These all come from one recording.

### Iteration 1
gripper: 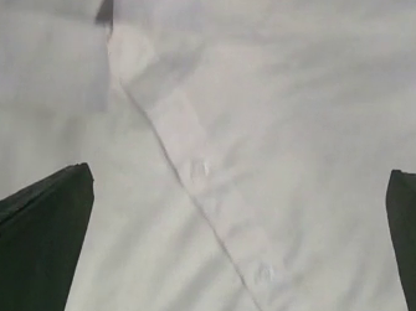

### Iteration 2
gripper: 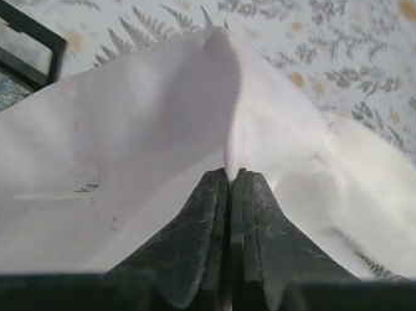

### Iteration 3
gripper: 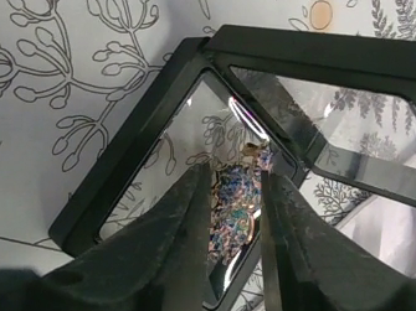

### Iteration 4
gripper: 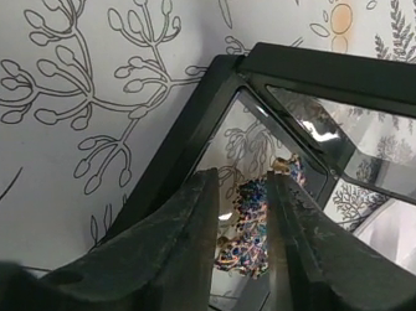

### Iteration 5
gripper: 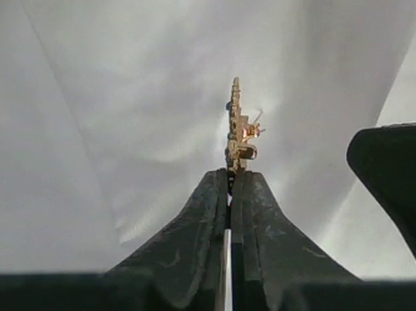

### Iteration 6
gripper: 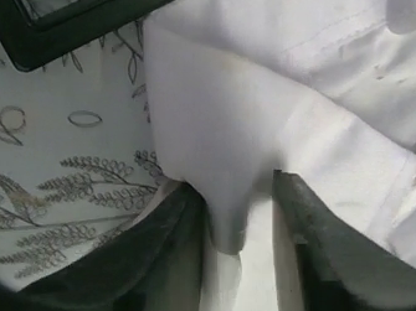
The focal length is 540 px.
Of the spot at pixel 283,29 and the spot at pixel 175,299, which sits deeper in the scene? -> The spot at pixel 283,29.
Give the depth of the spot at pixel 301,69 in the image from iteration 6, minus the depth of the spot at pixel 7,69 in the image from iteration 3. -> 22 millimetres.
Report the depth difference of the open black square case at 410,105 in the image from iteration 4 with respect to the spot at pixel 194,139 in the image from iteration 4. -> -40 millimetres.
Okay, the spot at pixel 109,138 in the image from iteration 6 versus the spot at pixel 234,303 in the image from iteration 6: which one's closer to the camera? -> The spot at pixel 109,138 in the image from iteration 6.
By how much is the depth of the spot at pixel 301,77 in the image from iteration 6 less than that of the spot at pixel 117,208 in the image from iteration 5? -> 25 millimetres.
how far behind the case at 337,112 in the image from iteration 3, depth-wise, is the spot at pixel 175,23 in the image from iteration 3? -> 22 millimetres.
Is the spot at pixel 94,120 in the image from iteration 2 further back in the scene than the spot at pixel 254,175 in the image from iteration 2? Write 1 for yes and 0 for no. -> 1
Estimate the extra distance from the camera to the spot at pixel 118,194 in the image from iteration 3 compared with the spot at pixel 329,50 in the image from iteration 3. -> 38 millimetres.
